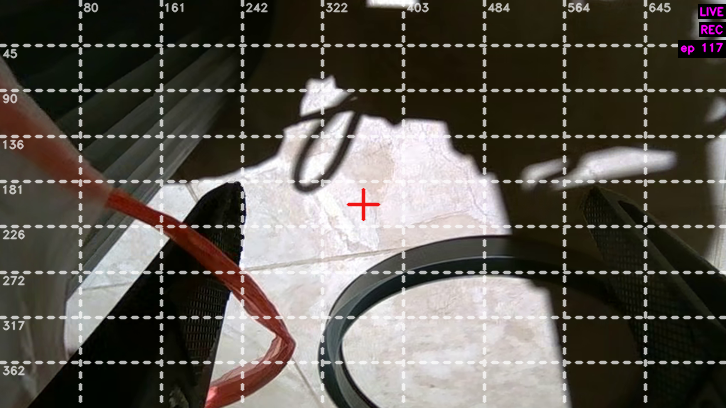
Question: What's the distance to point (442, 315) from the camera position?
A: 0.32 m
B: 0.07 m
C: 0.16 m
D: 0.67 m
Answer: A

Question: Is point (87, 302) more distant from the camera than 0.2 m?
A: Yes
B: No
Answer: A

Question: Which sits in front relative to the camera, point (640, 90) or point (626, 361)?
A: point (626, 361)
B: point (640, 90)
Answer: B

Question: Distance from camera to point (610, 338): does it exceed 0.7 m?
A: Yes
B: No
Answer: B

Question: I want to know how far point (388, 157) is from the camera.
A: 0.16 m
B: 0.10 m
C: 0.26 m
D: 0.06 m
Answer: C

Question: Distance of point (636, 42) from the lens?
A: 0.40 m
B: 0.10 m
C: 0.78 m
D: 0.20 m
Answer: D

